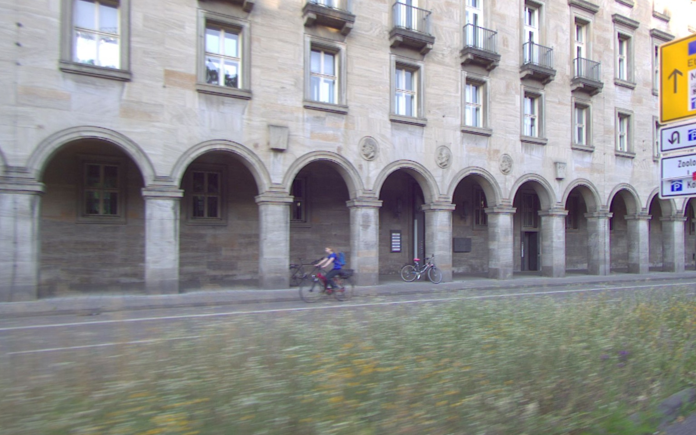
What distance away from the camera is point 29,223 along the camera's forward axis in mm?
12645

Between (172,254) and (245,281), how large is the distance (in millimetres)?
3135

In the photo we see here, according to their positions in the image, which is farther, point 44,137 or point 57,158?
point 57,158

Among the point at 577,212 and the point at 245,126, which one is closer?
the point at 245,126

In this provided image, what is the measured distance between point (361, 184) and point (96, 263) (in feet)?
32.7

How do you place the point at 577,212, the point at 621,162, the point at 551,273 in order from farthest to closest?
the point at 577,212, the point at 621,162, the point at 551,273

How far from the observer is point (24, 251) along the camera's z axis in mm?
12549

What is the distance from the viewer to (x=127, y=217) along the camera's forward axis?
1682 cm

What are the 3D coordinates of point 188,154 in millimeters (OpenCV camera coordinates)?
(-5062, -1930, 14514)

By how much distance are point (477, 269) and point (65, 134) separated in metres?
18.7

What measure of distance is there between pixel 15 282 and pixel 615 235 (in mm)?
32406

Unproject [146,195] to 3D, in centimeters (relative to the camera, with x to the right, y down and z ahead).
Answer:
(-614, -65, 1395)

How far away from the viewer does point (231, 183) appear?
18.5m

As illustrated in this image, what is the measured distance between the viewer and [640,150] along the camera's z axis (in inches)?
1005

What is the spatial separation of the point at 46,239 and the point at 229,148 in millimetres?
7066

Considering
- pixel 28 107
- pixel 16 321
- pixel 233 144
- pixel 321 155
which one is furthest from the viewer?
pixel 321 155

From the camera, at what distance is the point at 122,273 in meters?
16.6

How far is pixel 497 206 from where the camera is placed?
20.2 meters

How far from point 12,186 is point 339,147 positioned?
9948 millimetres

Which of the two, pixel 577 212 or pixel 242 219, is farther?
pixel 577 212

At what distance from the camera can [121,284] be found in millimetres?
15431

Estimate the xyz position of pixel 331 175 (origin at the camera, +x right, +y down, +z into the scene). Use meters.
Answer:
(-0.73, -1.82, 20.52)

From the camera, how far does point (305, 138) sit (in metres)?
16.3
